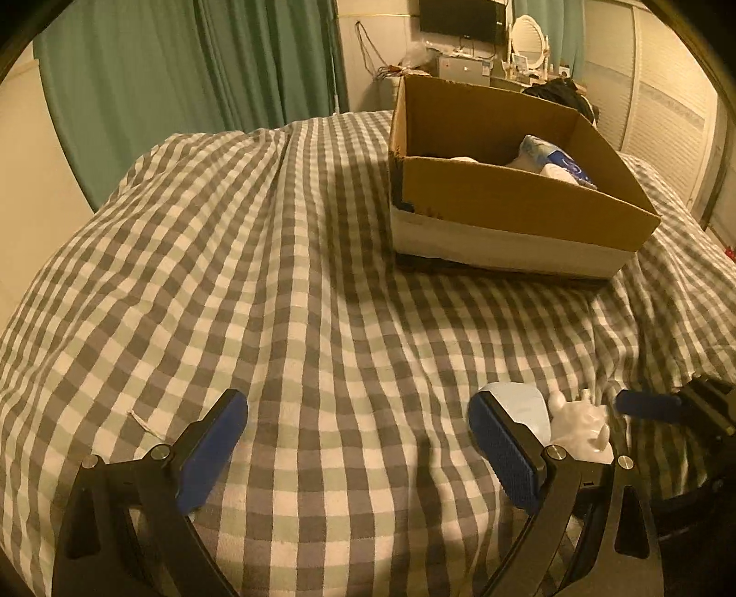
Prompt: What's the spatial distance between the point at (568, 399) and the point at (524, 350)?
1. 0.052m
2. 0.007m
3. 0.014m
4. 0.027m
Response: 1.

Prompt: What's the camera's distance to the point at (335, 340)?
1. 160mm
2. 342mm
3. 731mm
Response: 1.

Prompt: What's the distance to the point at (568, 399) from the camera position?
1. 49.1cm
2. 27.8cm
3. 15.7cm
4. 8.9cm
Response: 3.

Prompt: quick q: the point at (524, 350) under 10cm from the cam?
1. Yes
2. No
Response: 2.

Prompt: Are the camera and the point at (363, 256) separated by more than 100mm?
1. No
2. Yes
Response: 2.

